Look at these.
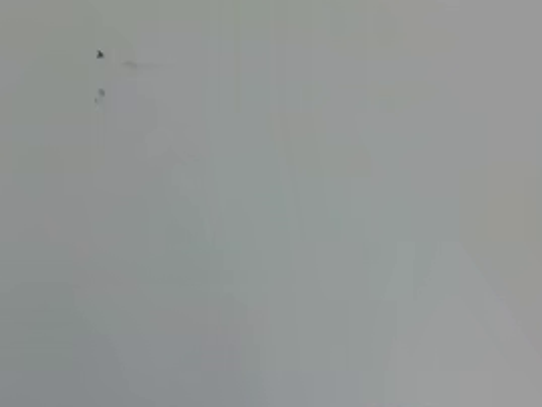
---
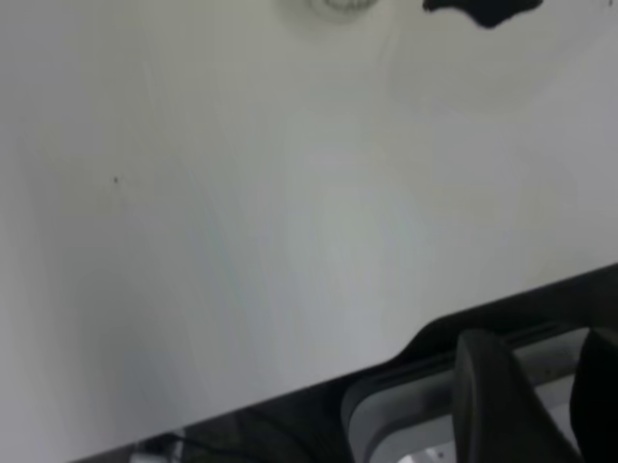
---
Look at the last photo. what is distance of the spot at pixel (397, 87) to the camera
55.6cm

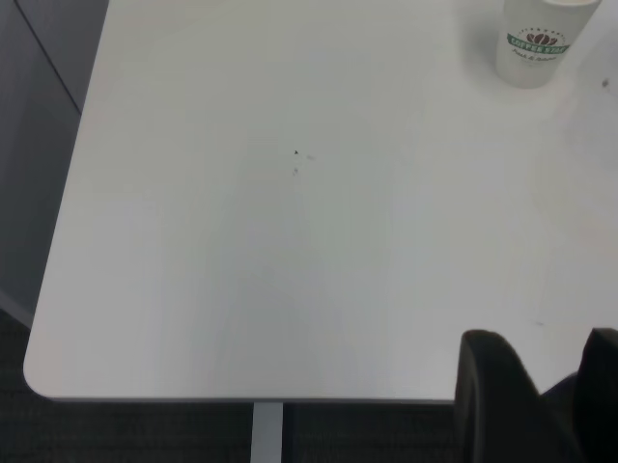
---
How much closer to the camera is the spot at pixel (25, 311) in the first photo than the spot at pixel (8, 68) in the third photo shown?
37.6cm

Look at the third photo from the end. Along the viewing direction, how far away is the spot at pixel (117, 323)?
51.6cm

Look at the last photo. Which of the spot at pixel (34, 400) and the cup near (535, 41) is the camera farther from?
the spot at pixel (34, 400)

